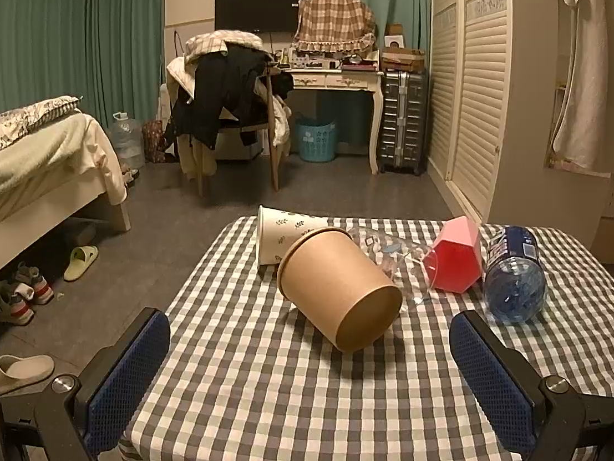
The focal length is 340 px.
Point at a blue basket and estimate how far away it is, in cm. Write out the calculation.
Pixel: (316, 140)
Edges: (297, 140), (336, 142)
Apparent span = sqrt((336 - 297)**2 + (142 - 140)**2) = 39 px
Real span ~ 28.3 cm
Depth = focal length * real span / apparent span = 340 * 28.3 / 39 = 246.7 cm
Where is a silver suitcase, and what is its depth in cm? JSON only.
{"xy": [402, 121], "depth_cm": 210.4}
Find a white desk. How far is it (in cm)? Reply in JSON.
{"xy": [339, 82], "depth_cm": 205.8}
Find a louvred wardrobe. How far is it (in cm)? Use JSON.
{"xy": [472, 57], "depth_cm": 144.6}
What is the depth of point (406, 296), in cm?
34.4
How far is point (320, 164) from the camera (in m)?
2.453
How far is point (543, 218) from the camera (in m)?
1.119
